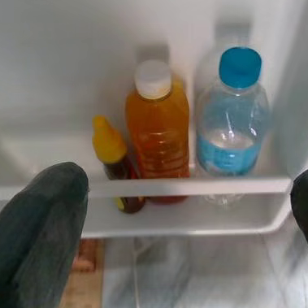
> Estimate depth: pixel (87, 253). In metres, please.
0.642
> Which is farther from the spot the photo was taken from, the orange-juice bottle at pixel (158, 129) or pixel (245, 266)?
pixel (245, 266)
> Pixel (189, 37) — depth, in metres?
0.253
> Could you estimate how far pixel (218, 49) is from the camera, in metres?
0.264
> please estimate depth for pixel (152, 202)
In metres, please.
0.385
> Range to pixel (84, 256), in metres?
0.633
> What's the z-distance of pixel (164, 168) from the camera, in metres?
0.331
